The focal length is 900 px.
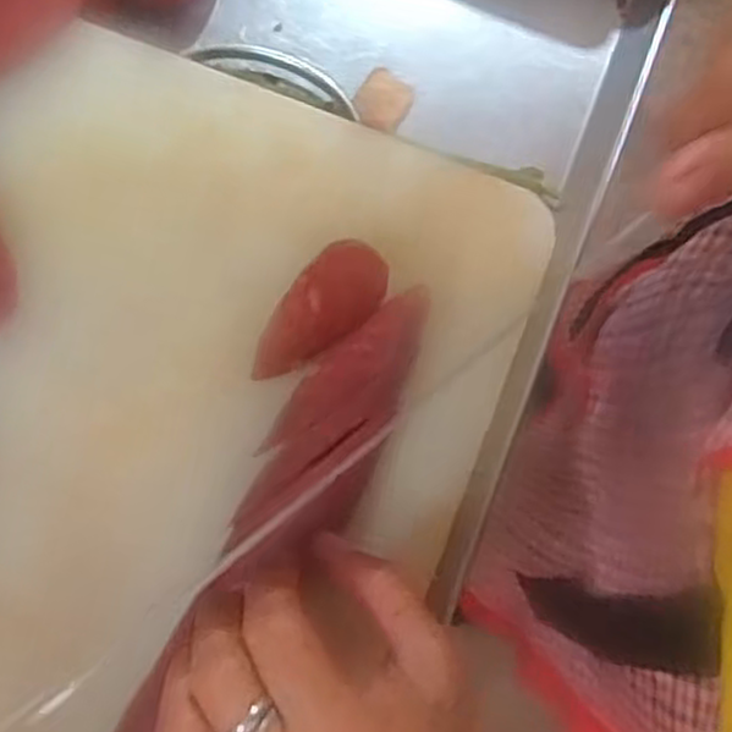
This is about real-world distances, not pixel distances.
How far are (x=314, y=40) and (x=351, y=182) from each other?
86mm

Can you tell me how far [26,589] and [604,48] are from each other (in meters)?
0.352

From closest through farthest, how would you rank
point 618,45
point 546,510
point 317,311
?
1. point 317,311
2. point 618,45
3. point 546,510

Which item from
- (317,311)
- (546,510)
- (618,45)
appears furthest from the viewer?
(546,510)

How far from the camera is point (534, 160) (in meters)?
0.423

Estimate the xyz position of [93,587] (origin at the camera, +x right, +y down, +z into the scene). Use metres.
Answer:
(-0.108, 0.087, 0.359)

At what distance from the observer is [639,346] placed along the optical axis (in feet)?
1.308

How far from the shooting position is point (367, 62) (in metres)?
0.424

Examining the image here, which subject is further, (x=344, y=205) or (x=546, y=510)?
(x=546, y=510)

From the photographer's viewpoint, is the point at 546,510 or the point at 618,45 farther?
the point at 546,510

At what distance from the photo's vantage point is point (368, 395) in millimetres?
342

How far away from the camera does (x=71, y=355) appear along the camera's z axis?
14.85 inches

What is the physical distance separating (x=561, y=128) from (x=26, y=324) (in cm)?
25.7

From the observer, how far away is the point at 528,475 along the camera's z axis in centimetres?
53.1

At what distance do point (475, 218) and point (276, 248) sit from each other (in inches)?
3.46

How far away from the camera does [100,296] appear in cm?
38.1

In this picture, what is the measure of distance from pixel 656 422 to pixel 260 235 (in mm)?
183

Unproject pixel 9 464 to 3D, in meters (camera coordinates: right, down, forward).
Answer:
(-0.145, 0.040, 0.363)

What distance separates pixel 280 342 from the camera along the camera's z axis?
1.188 feet

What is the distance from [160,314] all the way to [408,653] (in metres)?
0.176

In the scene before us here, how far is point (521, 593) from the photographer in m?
0.587

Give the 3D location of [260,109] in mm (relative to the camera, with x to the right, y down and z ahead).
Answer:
(-47, -114, 392)
